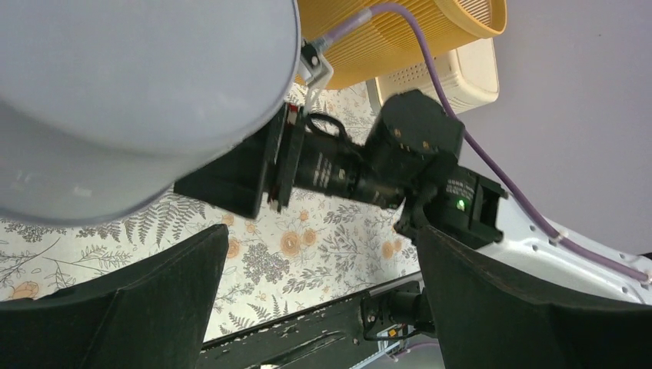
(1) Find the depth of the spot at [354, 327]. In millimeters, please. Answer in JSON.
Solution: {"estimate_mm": 607}
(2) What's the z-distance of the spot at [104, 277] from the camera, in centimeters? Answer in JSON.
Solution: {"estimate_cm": 8.6}
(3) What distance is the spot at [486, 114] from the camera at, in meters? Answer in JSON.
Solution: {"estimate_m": 0.853}
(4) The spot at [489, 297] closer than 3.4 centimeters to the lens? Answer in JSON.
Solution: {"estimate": false}
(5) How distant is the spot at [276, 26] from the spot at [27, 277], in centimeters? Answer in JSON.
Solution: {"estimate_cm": 33.5}
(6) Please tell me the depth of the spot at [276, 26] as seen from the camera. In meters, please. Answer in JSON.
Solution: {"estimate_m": 0.209}
